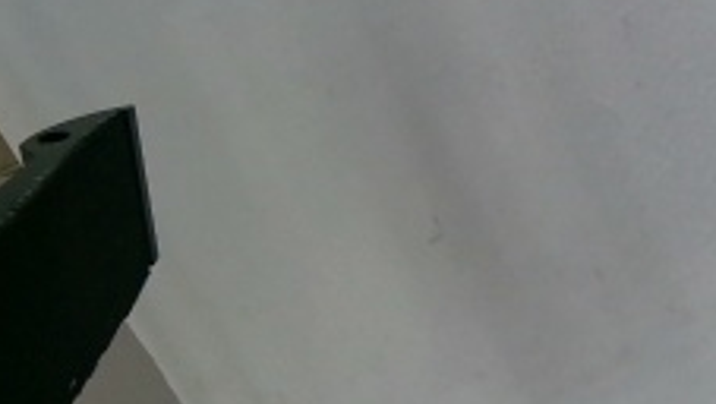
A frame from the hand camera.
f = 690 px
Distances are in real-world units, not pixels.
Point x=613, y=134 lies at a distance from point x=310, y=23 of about 9.7 centimeters.
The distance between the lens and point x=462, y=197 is 20.9 centimeters.
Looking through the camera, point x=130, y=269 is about 9.7 centimeters away.
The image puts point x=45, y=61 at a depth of 20.2 centimeters.
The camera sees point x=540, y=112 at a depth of 20.2 centimeters.
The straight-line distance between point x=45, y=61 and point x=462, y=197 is 12.9 centimeters.
